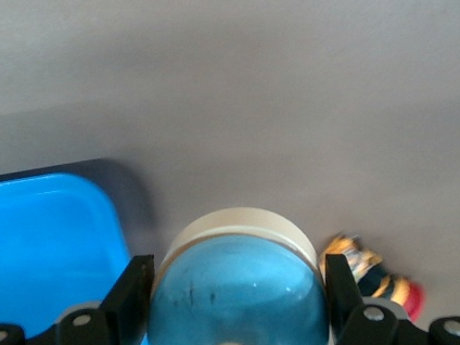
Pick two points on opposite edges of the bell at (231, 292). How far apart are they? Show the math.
Physical span ≈ 5.4 cm
Edges: (152, 292), (323, 292)
Span in the image = 323 − 152 = 171 px
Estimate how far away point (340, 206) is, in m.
0.326
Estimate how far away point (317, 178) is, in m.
0.320
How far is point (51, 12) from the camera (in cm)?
29.1
